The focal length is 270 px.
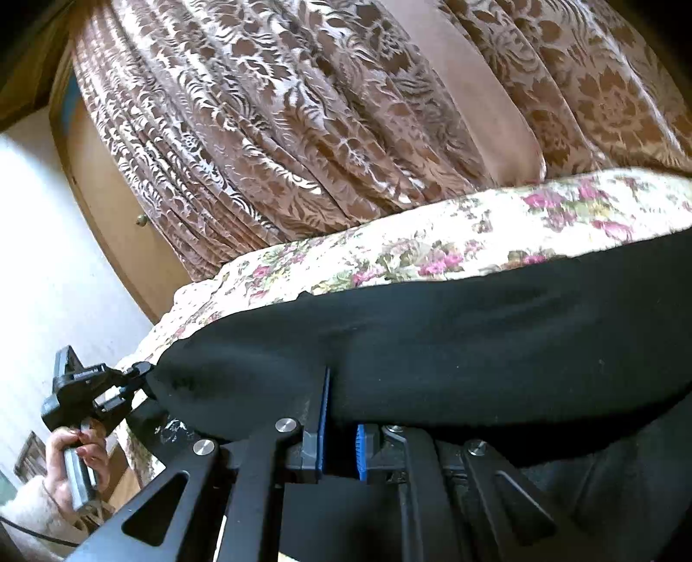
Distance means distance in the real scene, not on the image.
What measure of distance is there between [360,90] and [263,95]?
0.673 ft

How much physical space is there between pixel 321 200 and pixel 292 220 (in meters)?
0.123

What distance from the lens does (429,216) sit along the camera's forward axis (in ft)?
1.402

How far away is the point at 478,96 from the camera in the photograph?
11.14 inches

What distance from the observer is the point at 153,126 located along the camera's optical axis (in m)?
0.493

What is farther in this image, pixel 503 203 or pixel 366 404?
pixel 503 203

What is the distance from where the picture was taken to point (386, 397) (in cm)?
9.8

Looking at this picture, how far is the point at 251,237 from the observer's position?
74.1 centimetres

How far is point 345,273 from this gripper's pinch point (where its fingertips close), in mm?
275

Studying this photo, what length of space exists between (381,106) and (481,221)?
0.275 metres

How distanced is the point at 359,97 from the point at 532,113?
1.084 ft

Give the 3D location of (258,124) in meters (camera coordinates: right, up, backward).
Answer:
(-0.181, 0.395, -0.476)

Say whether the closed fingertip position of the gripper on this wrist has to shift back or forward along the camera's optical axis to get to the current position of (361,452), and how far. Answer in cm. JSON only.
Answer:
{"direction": "back", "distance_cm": 5.7}

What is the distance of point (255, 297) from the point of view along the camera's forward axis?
1.683ft

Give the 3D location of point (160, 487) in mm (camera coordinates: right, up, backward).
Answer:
(-47, -49, -45)

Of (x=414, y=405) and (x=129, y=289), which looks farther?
(x=129, y=289)

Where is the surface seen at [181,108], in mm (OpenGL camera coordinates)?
(-416, 507, -465)

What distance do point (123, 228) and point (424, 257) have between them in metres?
1.430

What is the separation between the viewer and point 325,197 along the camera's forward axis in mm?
573

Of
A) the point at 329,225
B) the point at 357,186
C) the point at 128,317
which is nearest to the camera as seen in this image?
the point at 357,186

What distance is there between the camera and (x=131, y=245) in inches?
42.02

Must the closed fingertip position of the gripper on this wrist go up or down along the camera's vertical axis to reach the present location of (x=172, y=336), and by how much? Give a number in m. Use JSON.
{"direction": "down", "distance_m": 0.055}

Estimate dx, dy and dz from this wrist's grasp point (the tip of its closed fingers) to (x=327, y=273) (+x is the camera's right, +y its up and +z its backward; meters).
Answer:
(-0.022, 0.081, -0.292)

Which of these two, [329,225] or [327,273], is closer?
[327,273]

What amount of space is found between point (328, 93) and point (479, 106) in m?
0.278

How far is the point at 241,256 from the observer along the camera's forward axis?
2.578ft

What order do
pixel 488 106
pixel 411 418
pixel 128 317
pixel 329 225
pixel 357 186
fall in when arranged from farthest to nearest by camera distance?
pixel 128 317
pixel 329 225
pixel 357 186
pixel 488 106
pixel 411 418
